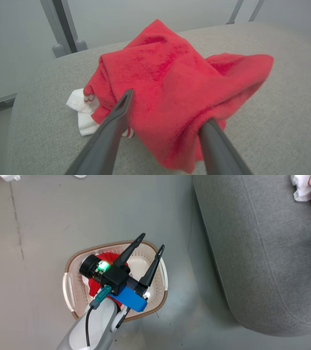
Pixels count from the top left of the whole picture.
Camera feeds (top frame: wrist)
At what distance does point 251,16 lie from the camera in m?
0.850

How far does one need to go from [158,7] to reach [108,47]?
0.434m

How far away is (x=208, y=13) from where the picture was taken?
804 mm

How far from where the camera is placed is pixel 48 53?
498 millimetres

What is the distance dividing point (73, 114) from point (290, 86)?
0.361 m

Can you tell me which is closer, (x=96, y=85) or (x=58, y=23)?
(x=96, y=85)

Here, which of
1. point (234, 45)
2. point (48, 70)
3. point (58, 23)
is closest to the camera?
point (48, 70)

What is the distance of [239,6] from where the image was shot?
2.919 ft

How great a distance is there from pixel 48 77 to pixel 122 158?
7.67 inches

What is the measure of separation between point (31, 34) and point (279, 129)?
68.3 cm

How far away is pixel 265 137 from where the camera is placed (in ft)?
0.506

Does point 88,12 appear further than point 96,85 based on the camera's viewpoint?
Yes

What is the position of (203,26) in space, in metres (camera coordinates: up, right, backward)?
(0.410, 0.317, -0.853)

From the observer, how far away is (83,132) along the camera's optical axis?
148mm

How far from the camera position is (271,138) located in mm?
153

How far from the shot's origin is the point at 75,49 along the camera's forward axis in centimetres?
55.0

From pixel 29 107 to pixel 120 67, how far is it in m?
0.163

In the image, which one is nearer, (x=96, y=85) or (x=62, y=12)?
(x=96, y=85)

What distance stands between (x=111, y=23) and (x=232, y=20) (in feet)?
3.040

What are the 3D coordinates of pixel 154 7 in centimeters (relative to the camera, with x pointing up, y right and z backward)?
(37.2, -0.5, -59.9)

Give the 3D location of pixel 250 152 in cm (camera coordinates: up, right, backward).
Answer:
(-7.4, 10.8, -14.1)

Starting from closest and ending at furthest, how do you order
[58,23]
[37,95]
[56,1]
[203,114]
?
[203,114] < [37,95] < [56,1] < [58,23]

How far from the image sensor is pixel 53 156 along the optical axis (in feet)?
0.453
